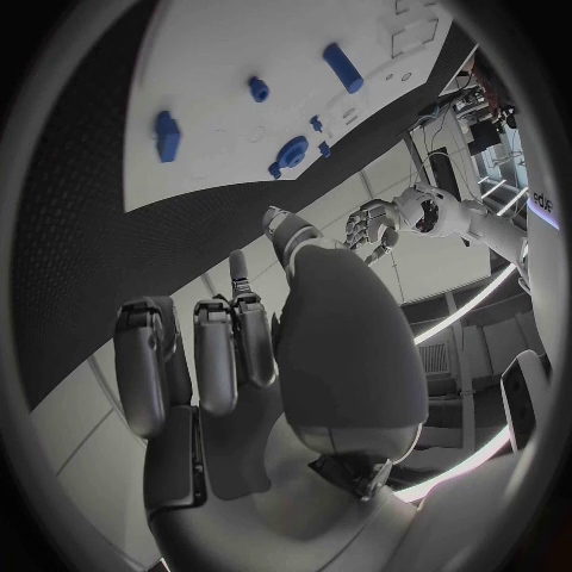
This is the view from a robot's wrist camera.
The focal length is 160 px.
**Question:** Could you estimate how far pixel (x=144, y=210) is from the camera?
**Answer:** 14.9 cm

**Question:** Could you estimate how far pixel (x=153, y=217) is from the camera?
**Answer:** 17.3 cm

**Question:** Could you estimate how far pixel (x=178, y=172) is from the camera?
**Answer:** 13.4 cm

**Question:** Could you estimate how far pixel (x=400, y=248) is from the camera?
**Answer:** 118.0 cm

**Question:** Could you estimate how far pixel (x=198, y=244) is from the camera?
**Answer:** 39.7 cm

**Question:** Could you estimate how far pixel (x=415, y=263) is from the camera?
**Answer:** 115.4 cm

